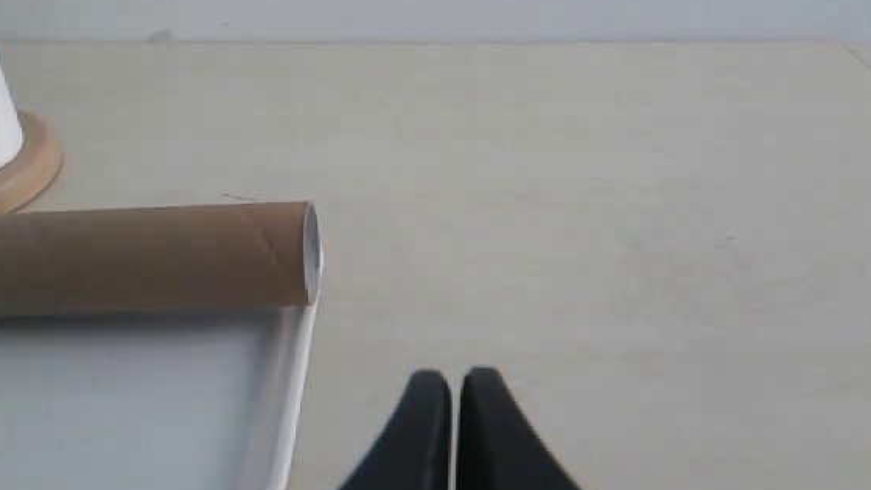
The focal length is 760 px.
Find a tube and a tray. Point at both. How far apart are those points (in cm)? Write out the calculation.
Tube: at (140, 257), depth: about 34.3 cm
Tray: at (125, 456), depth: about 31.9 cm
Difference across the image: about 8.1 cm
Depth difference = 34.3 - 31.9 = 2.4 cm
Straight-line distance = sqrt(difference across the image^2 + depth difference^2) = sqrt(8.1^2 + 2.4^2) = 8.4 cm
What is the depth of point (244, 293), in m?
0.35
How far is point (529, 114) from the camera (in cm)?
56.5
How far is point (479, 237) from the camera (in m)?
0.44
